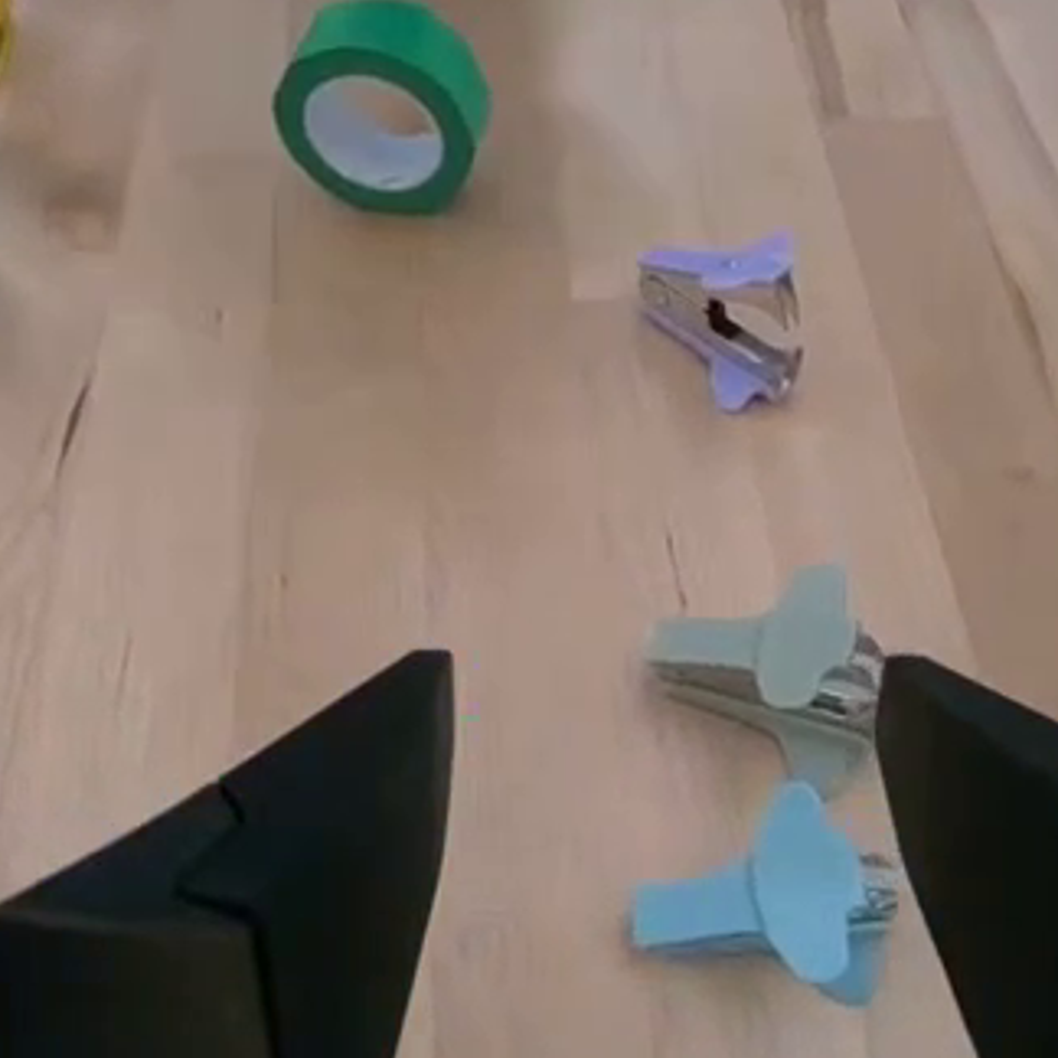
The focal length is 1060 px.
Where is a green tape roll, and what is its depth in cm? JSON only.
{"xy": [377, 37], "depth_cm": 29.7}
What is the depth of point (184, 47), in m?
0.38
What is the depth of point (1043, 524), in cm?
29.5
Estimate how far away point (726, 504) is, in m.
0.29
